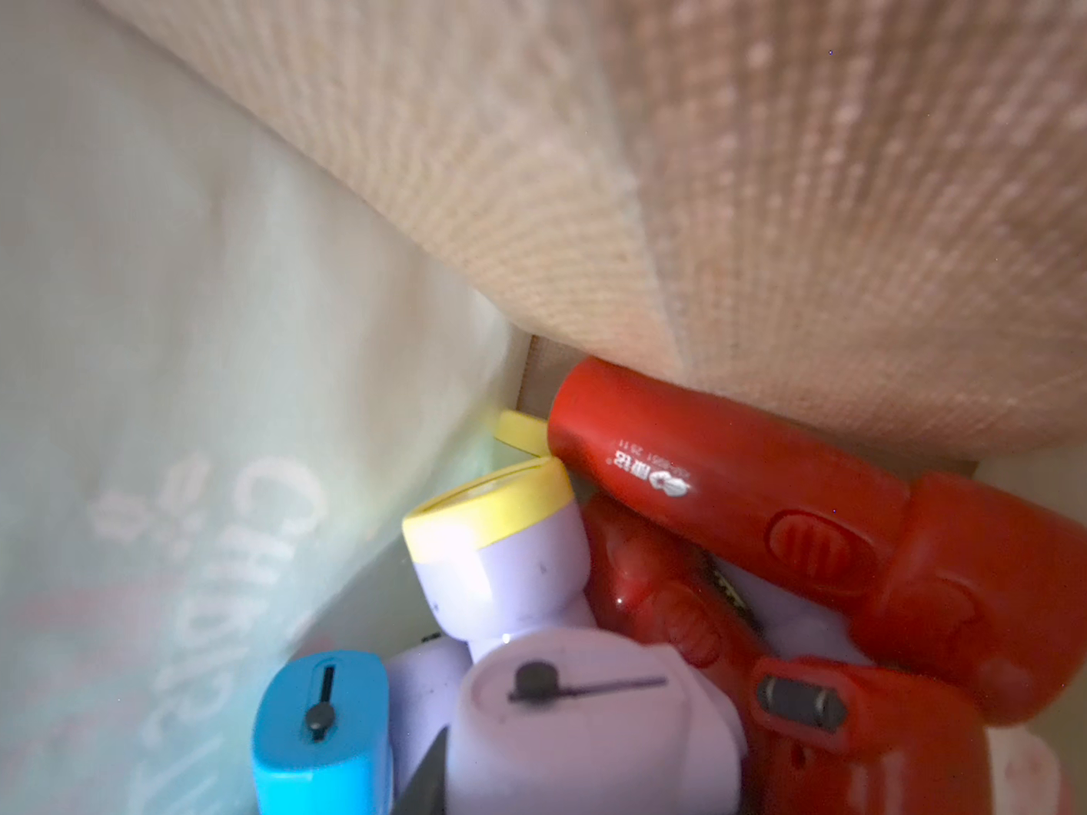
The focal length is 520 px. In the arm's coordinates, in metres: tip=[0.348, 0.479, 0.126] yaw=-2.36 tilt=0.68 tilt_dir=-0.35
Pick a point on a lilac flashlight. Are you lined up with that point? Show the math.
Lilac flashlight: at (573, 743)
Spot straight below the gripper: (572, 755)
Error right in the image ≈ 0.010 m
Error up in the image ≈ 0.013 m
Image right, in the arm's axes = (cos(yaw), sin(yaw)) = (cos(-2.36), sin(-2.36)) = (-0.710, -0.704)
Image up, in the arm's axes = (-sin(yaw), cos(yaw)) = (0.704, -0.710)
Move = error right * image right + error up * image up = 0.010 * (-0.710, -0.704) + 0.013 * (0.704, -0.710) = (0.002, -0.016) m
Target = tip + move = (0.348, 0.479) + (0.002, -0.016) = (0.350, 0.463) m
Length of the move = sqrt(0.002^2 + (-0.016)^2) = 0.016 m
Lined up (within 0.02 m)? 0.016 < 0.02, so yes
